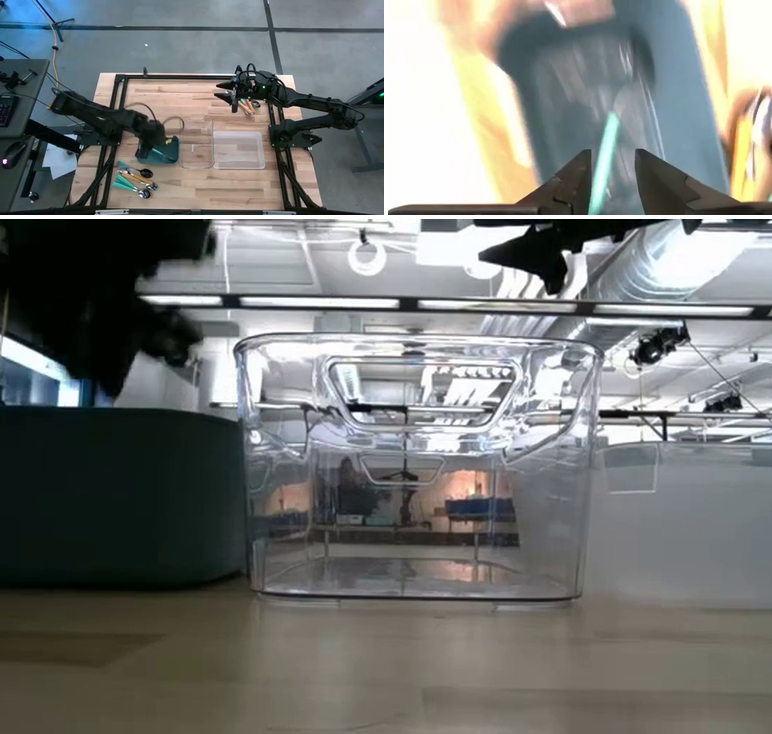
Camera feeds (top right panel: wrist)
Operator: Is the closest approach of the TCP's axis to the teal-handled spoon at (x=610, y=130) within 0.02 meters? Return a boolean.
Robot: False
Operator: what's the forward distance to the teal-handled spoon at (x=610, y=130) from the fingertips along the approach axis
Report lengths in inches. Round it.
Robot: 5 inches.
